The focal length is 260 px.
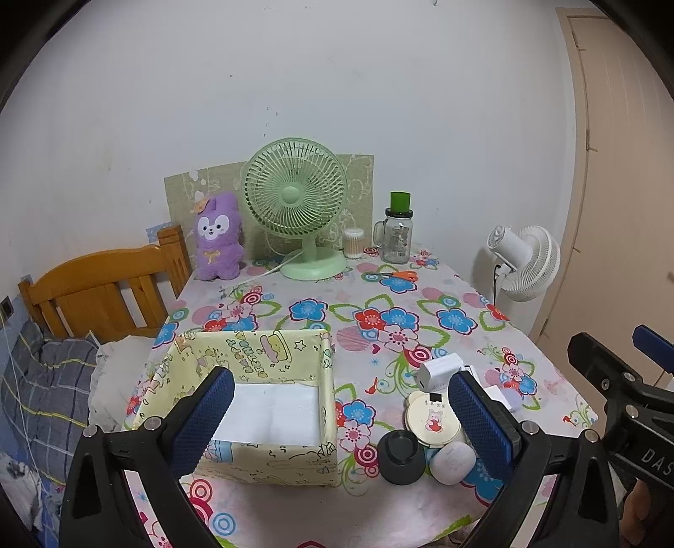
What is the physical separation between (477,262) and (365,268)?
553 millimetres

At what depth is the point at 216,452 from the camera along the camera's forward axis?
164 millimetres

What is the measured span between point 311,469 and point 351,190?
2.229 ft

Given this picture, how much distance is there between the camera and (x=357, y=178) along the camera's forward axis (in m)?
0.680

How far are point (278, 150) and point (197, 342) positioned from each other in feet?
1.213

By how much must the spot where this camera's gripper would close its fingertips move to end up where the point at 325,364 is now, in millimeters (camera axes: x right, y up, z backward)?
(-14, -35, -121)

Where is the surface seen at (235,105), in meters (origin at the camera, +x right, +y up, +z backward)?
(-0.271, 0.491, -0.498)

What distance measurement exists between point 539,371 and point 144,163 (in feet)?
3.381

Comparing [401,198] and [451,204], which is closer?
[401,198]

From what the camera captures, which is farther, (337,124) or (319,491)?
(337,124)

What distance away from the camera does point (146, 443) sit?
2.04 inches

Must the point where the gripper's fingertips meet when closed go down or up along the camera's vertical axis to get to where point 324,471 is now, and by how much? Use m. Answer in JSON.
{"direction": "down", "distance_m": 0.122}

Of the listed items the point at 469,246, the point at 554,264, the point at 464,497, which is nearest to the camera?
the point at 464,497

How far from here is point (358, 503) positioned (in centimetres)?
20.2

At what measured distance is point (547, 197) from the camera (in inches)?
32.68

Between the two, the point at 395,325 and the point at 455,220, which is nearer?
the point at 395,325

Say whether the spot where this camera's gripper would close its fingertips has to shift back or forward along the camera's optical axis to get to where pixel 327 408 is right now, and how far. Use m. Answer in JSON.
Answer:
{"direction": "forward", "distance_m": 0.076}

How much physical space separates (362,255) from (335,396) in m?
0.470

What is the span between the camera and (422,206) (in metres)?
0.761

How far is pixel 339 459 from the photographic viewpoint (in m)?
0.250

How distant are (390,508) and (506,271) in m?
0.839

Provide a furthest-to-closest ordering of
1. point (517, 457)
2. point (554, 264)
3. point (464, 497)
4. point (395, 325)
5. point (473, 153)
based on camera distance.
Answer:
1. point (473, 153)
2. point (554, 264)
3. point (395, 325)
4. point (464, 497)
5. point (517, 457)

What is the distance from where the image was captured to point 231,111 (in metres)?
0.506

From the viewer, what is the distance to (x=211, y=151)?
549 millimetres

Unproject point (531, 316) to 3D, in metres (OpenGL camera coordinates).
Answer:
(1.102, -0.125, -1.192)

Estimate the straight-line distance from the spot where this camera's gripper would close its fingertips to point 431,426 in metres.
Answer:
0.211

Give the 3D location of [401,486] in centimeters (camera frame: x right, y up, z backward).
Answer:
(6.6, -20.4, -21.6)
